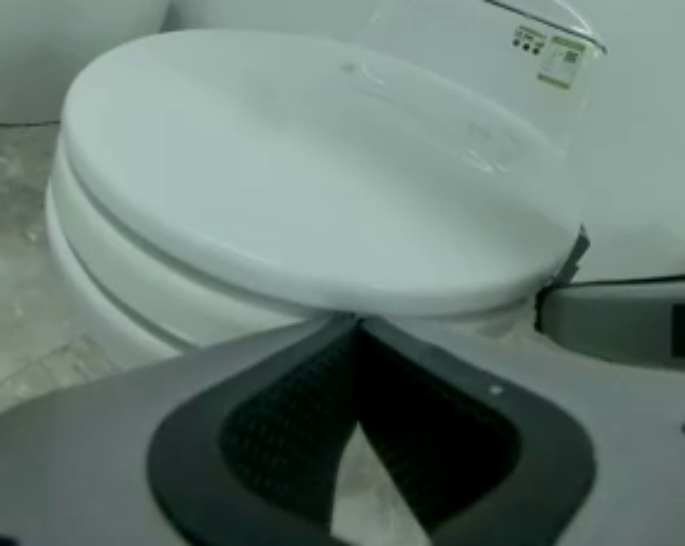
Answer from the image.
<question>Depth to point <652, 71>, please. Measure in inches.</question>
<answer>22.9 in or so.</answer>
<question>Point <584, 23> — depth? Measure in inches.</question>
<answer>15.1 in, roughly.</answer>
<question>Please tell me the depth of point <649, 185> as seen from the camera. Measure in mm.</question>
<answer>Point <649, 185> sits about 705 mm away.</answer>
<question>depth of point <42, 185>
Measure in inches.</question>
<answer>Point <42, 185> sits about 25.4 in away.</answer>
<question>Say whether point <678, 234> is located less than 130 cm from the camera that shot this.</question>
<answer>yep</answer>
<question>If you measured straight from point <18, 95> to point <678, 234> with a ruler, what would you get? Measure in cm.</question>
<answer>Just about 165.5 cm.</answer>
